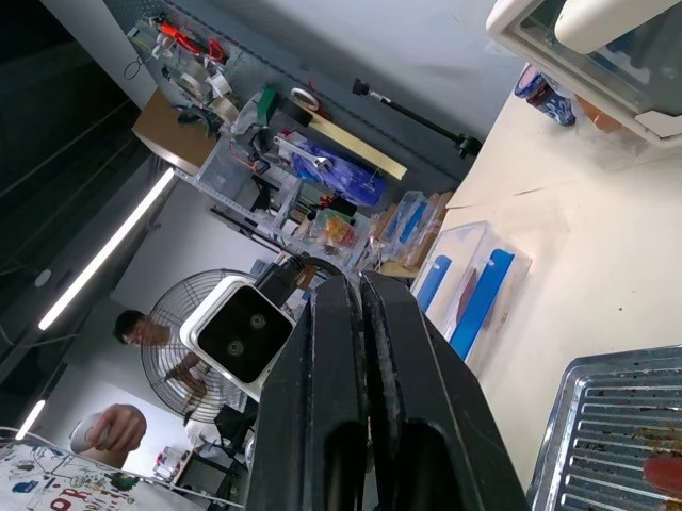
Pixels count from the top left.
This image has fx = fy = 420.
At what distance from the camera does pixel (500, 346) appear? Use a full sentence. Along the camera's viewing axis, pixel (500, 346) is 43.7cm out.
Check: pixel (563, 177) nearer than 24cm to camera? nope
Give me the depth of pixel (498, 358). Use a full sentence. The camera is separated from pixel (498, 358) by 43.1cm.
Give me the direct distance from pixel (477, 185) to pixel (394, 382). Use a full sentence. Taking depth into account, pixel (477, 185) and pixel (394, 382) are 72.4cm apart.
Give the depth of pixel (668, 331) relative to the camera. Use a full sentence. The estimated depth of pixel (668, 331) from the camera is 26.9cm.
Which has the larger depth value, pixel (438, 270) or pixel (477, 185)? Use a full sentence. In this photo, of pixel (438, 270) and pixel (477, 185), the more distant one is pixel (477, 185).
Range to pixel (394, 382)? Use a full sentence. Pixel (394, 382) has a depth from the camera of 6.2cm.
